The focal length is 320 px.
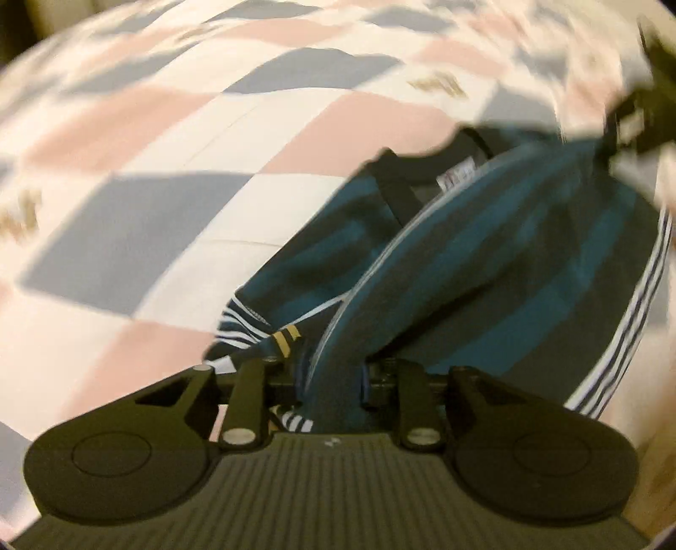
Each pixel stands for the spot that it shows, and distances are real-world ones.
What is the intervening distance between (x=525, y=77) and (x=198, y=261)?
2.064ft

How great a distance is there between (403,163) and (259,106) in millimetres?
169

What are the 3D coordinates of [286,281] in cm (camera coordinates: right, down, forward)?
(-3.2, 0.7, 20.6)

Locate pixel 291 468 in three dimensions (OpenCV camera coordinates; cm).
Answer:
(-0.8, 3.7, 5.1)

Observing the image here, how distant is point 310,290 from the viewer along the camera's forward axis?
20.4 centimetres

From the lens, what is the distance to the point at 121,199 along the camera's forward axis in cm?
23.5

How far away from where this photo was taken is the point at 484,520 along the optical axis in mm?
34

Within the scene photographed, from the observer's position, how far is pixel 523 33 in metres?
0.48

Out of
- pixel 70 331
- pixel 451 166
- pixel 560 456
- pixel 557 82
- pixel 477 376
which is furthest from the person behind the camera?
pixel 557 82

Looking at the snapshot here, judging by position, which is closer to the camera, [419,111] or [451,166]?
[451,166]

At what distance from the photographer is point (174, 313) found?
0.679 feet

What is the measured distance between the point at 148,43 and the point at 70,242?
43.3cm

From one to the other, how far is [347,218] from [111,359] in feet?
0.69

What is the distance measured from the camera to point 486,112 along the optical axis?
346 millimetres

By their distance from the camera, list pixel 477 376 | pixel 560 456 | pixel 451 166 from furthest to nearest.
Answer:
pixel 451 166 → pixel 477 376 → pixel 560 456

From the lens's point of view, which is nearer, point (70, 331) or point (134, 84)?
point (70, 331)

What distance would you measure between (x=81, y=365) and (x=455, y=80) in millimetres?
549

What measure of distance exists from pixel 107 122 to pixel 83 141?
0.04 meters

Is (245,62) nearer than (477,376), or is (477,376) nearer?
(477,376)

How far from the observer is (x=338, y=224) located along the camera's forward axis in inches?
8.91

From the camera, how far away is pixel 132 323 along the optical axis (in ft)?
0.65

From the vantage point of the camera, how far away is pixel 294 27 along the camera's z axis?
0.41 meters

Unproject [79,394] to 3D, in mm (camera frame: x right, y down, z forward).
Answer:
(-196, 94, 167)
